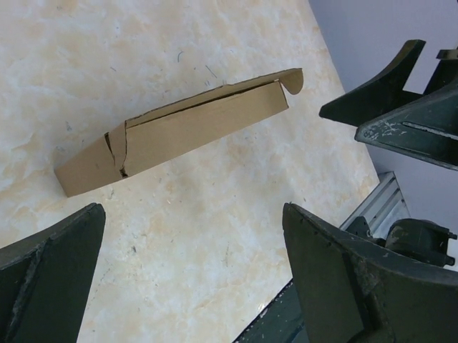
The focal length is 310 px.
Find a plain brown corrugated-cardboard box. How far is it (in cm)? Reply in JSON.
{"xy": [163, 133], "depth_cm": 21.6}
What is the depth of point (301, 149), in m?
0.543
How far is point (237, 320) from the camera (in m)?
0.392
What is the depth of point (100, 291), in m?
0.301
